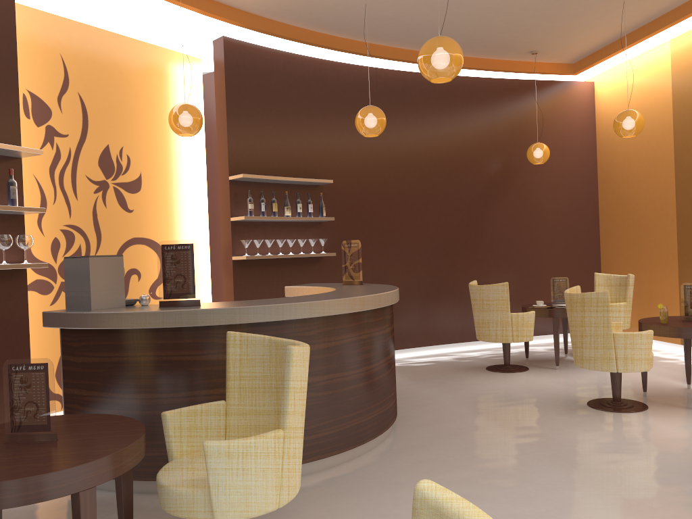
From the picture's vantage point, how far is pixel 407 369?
23.1 feet

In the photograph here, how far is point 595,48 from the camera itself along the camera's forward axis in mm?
8019

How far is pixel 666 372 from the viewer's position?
251 inches

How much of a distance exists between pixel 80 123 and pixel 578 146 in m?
6.71

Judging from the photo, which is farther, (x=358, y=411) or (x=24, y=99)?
(x=24, y=99)

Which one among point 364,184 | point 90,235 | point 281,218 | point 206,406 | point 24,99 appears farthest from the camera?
point 364,184

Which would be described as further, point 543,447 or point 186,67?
point 186,67

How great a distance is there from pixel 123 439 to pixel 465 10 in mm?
5832

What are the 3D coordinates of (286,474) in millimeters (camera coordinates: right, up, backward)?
(-245, -892, -2483)

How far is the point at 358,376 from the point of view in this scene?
4052 mm

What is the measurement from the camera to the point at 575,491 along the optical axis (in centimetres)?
337

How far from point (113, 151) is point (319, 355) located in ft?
12.2

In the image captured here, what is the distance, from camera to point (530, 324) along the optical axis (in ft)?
21.6

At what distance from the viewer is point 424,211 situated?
810cm

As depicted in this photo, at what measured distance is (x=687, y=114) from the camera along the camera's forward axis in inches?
283

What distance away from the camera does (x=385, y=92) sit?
309 inches

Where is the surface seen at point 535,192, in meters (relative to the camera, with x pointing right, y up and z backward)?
(2.74, 0.96, -8.66)

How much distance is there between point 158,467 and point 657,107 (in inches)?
286

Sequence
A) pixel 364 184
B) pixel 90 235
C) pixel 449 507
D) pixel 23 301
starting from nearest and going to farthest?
1. pixel 449 507
2. pixel 23 301
3. pixel 90 235
4. pixel 364 184

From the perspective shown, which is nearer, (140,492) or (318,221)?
(140,492)

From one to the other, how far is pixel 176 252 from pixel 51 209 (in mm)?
2644

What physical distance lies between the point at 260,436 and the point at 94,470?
613mm

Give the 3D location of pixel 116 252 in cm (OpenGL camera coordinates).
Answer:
(-238, 7, -622)
